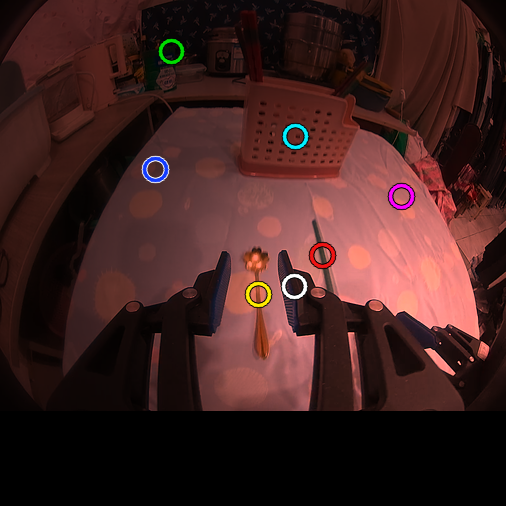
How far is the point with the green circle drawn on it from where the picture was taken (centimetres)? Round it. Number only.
48

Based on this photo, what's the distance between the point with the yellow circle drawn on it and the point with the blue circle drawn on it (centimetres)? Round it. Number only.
25

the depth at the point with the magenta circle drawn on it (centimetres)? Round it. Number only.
32

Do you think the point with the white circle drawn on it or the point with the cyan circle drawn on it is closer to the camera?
point with the white circle drawn on it

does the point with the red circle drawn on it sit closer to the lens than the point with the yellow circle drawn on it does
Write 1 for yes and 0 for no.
0

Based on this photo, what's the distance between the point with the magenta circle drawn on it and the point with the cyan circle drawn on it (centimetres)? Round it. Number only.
27

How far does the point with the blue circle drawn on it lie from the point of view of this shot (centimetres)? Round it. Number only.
29

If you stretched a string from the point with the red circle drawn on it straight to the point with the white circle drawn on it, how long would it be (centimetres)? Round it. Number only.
15

